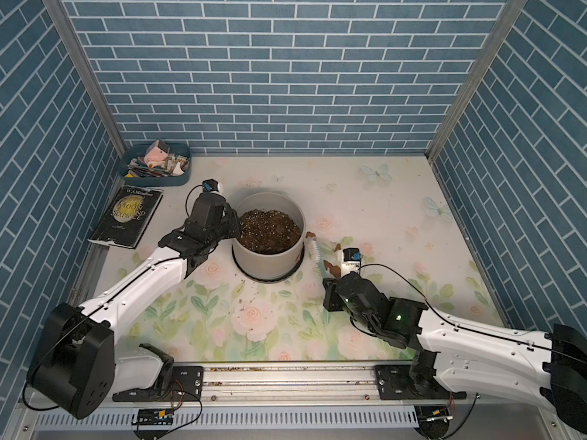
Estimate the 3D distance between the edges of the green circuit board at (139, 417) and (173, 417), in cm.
8.1
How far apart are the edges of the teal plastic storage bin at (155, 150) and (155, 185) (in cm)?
12.5
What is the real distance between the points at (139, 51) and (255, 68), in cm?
34.5
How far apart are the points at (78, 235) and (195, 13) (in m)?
0.73
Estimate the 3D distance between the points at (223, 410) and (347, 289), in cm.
41.1
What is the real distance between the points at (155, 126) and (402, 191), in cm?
91.3
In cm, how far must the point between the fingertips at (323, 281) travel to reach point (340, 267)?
10.3
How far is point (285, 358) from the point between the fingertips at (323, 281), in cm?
20.8
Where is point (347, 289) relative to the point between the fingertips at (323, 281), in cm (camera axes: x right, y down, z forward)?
1.3, -4.6, -20.3
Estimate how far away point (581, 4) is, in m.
0.68
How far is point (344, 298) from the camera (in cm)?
62.7
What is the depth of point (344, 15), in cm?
87.4
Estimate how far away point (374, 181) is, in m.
1.17
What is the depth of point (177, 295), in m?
0.89
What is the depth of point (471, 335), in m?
0.52
